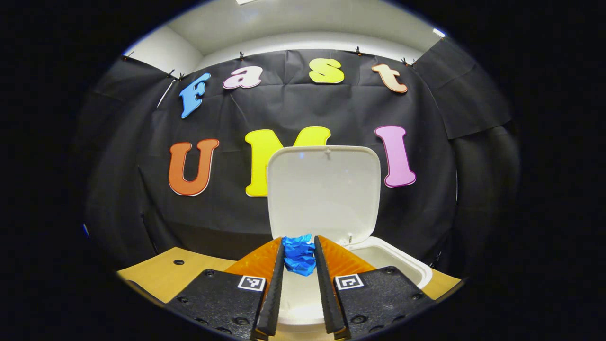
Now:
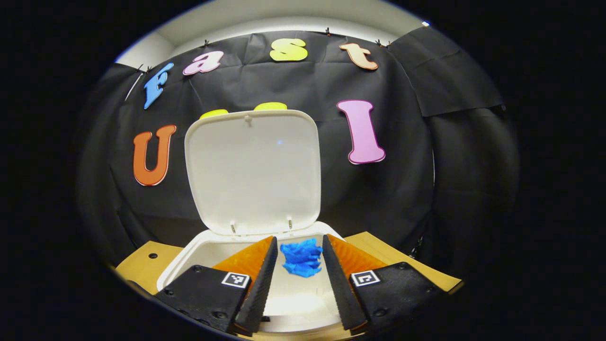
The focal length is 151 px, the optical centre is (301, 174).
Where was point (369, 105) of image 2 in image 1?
[403, 130]
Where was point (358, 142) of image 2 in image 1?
[393, 167]
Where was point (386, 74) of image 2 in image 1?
[415, 96]
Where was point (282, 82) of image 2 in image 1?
[324, 105]
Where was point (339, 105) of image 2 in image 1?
[376, 131]
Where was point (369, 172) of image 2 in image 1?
[401, 194]
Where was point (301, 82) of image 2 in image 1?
[341, 106]
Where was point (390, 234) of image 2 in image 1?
[414, 250]
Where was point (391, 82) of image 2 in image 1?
[419, 104]
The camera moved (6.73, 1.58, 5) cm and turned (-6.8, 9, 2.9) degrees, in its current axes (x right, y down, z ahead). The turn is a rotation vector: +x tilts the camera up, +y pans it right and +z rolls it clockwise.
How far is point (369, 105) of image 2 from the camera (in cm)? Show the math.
Match in image 1: (403, 130)
Lens distortion: too large to triangulate
Depth: about 52.5 cm
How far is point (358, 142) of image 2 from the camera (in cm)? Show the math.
Match in image 1: (393, 167)
Lens distortion: too large to triangulate
Depth: about 53.2 cm
